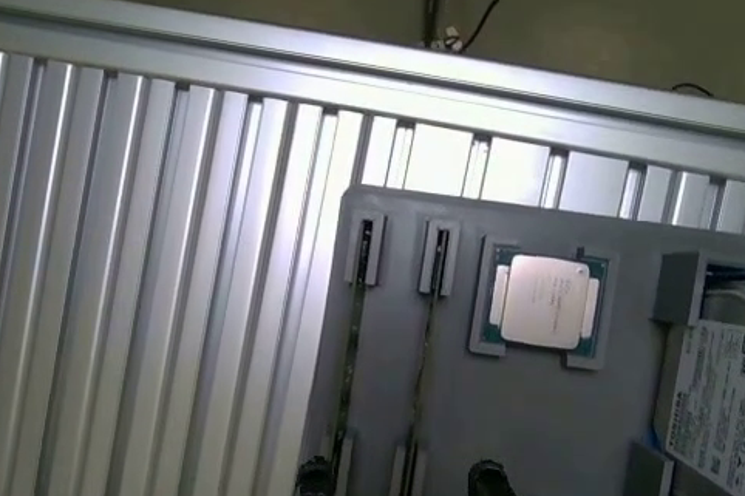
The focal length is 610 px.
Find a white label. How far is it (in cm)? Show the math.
Location: (744, 405)
Endpoints: (711, 479), (738, 327)
Size in pixels = sqrt((738 - 711)**2 + (479 - 327)**2) = 154 px
Physical size ~ 6.0 cm
Distance from the camera = focal length * physical size / size in pixels = 610 * 6.0 / 154 = 23.8 cm
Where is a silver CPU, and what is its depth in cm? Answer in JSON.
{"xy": [543, 300], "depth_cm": 28.8}
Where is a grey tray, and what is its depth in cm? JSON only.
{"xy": [537, 434], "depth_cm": 30.4}
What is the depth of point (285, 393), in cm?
32.2
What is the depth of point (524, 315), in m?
0.289
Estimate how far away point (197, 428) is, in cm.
32.6
